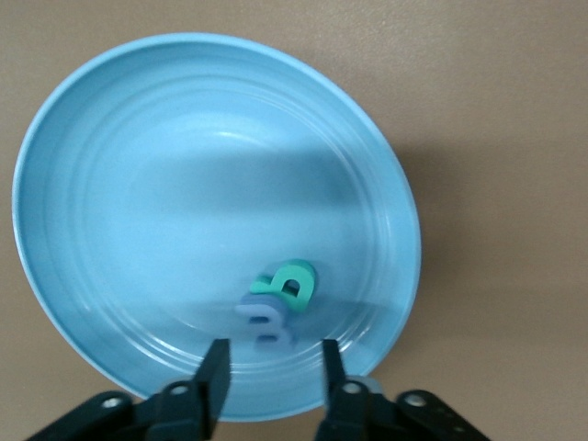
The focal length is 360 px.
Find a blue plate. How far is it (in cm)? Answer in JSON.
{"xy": [190, 163], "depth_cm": 17.6}
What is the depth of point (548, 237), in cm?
17.5
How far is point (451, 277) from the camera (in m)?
0.187
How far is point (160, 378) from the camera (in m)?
0.206
